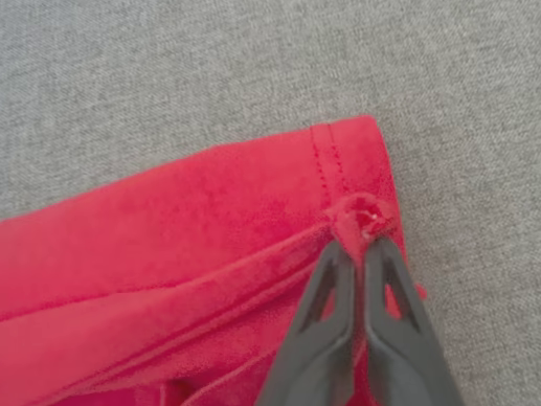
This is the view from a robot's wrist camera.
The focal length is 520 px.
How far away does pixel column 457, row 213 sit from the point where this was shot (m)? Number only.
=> 0.132
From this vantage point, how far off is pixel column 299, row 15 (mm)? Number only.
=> 163
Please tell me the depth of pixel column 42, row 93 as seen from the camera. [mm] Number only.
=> 180
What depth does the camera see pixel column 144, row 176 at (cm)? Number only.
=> 14.9
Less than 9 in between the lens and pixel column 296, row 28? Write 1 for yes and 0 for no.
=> 1
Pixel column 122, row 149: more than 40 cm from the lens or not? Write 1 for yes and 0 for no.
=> 0
